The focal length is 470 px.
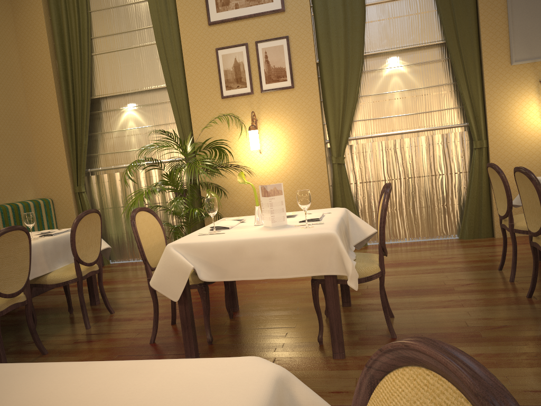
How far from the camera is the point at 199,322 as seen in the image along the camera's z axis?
365 cm

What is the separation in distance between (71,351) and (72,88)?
13.4 feet

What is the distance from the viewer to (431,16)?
5374mm

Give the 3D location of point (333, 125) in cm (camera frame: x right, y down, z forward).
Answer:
(75, -93, 564)

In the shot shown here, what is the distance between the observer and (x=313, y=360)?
8.97ft

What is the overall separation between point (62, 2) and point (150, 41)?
1.29 meters

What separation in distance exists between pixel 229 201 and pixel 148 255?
2.74 metres

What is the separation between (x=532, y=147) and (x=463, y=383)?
5500 mm

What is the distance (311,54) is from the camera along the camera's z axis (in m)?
5.58

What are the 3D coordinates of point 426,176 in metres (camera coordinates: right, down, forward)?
(1.88, -0.31, 5.64)

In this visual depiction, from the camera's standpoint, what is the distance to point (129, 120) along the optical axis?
641 cm

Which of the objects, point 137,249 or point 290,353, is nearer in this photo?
point 290,353

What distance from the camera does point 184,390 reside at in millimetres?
927

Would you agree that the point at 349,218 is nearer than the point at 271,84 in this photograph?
Yes

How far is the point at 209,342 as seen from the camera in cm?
316

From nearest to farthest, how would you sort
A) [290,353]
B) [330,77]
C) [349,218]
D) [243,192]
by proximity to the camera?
[290,353]
[349,218]
[330,77]
[243,192]

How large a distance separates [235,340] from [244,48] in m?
3.80

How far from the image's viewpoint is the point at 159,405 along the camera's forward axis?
0.88m

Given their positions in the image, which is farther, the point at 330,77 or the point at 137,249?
the point at 137,249

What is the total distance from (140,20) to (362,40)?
113 inches

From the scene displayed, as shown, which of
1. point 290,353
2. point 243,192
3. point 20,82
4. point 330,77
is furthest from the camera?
point 20,82

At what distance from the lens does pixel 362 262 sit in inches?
116

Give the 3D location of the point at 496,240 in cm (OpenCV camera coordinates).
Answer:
(254, 42, 526)
